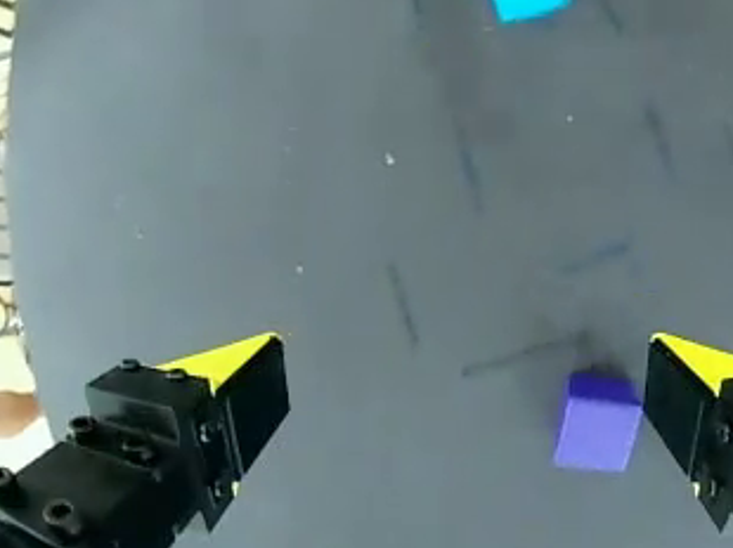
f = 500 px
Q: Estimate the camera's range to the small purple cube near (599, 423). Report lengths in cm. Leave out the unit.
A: 17.1
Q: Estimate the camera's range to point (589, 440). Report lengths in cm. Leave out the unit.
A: 17.3
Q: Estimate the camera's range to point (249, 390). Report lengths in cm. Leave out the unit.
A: 10.0
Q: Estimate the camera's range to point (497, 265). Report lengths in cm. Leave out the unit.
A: 20.9
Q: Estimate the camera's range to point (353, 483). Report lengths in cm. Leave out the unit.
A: 24.7
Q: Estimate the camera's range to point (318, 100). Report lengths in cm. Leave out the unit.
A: 23.3
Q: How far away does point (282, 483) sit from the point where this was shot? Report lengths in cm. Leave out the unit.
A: 26.4
